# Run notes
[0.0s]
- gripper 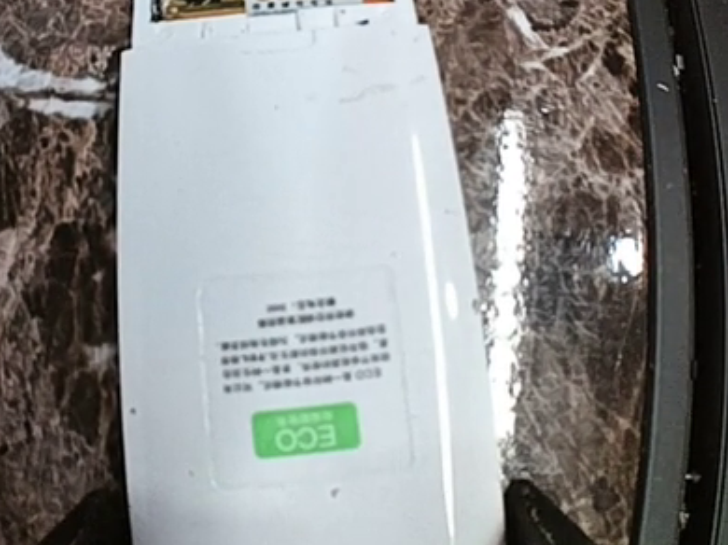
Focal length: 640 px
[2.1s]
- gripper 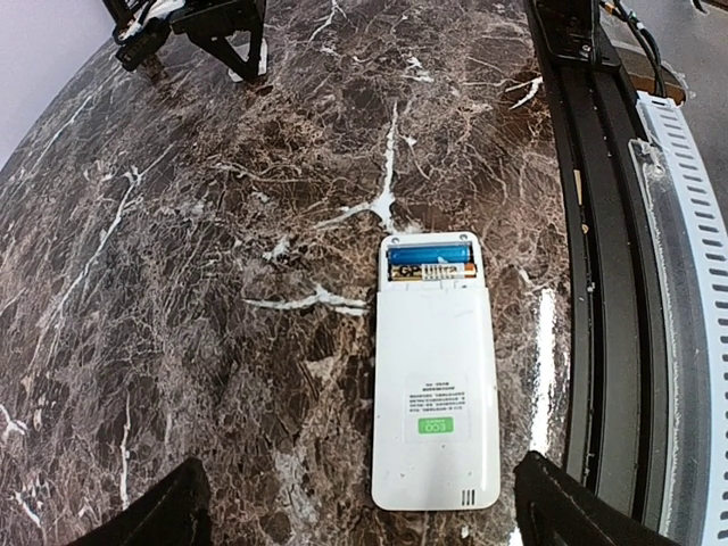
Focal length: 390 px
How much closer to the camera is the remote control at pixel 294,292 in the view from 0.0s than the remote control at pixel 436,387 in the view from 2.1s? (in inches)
2.8
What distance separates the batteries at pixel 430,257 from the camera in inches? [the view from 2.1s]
7.7
